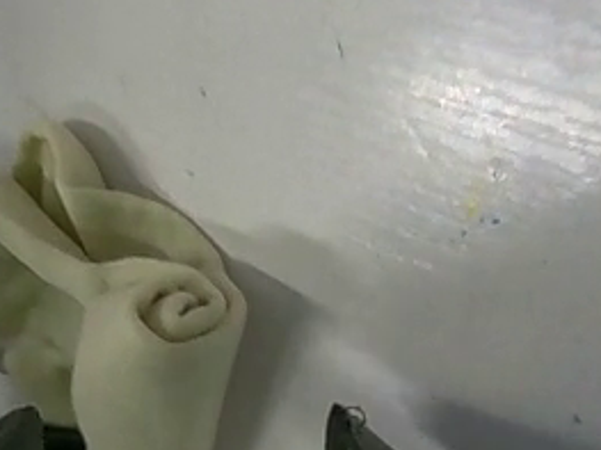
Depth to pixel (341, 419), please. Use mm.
140 mm
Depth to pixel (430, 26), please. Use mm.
134 mm
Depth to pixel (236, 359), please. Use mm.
186 mm
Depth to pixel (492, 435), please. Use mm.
144 mm
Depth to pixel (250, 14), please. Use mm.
158 mm
